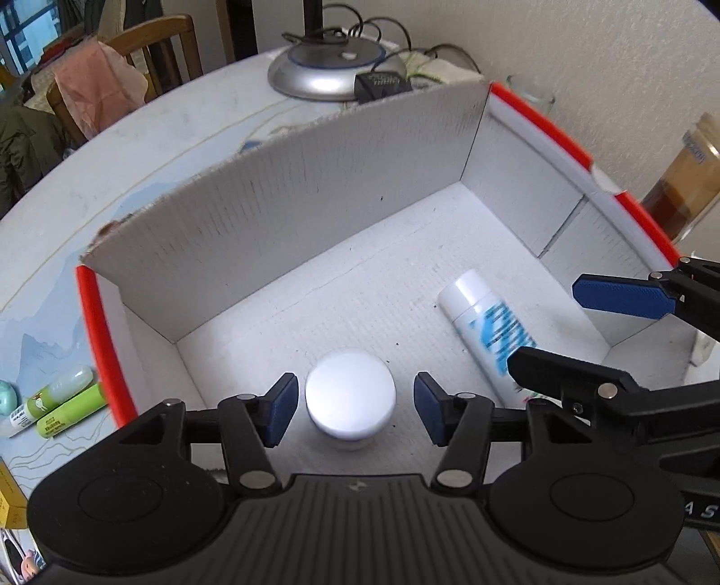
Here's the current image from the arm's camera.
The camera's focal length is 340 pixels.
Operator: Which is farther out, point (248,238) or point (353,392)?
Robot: Point (248,238).
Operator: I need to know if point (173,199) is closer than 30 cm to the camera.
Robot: Yes.
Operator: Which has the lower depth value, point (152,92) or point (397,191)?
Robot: Point (397,191).
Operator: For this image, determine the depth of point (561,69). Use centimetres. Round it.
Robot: 32 cm.
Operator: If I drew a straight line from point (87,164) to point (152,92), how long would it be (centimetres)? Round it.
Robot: 67 cm.
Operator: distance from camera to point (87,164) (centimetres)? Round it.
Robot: 30 cm.
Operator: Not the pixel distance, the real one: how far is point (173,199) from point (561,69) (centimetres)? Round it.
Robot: 50 cm.
